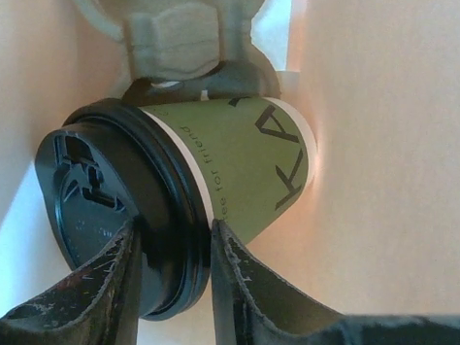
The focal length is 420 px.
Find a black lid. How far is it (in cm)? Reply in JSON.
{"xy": [115, 180], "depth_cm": 14.0}
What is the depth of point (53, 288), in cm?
8.7
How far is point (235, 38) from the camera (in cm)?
21.2
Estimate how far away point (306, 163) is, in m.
0.202
